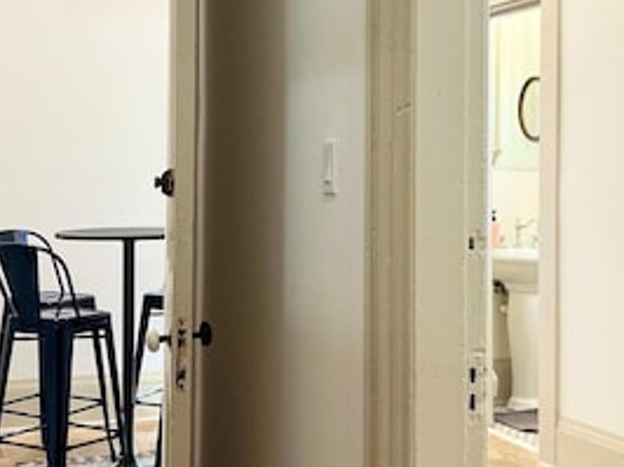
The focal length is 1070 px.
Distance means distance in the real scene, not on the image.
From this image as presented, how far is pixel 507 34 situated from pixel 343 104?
190 inches

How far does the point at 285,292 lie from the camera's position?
2.41m

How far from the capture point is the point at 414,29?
1791 millimetres

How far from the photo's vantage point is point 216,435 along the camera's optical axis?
2983mm

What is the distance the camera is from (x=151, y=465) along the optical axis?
15.0 feet

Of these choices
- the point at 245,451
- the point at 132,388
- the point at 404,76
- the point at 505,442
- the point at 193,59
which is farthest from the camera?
the point at 505,442

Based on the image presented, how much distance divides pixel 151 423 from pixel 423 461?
381 centimetres

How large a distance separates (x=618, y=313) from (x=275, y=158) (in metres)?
2.09

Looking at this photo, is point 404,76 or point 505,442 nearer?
point 404,76

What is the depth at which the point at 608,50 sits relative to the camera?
408 centimetres

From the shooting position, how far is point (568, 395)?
171 inches

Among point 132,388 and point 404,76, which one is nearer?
point 404,76

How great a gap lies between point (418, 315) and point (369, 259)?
15cm

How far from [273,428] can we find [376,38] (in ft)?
3.47

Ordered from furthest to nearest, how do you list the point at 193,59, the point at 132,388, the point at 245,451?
the point at 132,388 → the point at 245,451 → the point at 193,59

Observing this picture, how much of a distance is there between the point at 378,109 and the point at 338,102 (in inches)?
8.6

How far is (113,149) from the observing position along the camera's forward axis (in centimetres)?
539

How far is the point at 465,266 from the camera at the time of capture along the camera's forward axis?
1847 mm

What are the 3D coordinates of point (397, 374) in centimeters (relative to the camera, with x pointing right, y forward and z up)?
(14, 184, -24)

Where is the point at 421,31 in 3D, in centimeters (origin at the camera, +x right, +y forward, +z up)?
(18, 179, 34)

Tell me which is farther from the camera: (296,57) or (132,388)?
(132,388)

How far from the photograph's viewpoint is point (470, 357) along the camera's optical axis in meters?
1.86

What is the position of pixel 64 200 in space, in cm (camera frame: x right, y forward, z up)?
(-124, 531, 17)
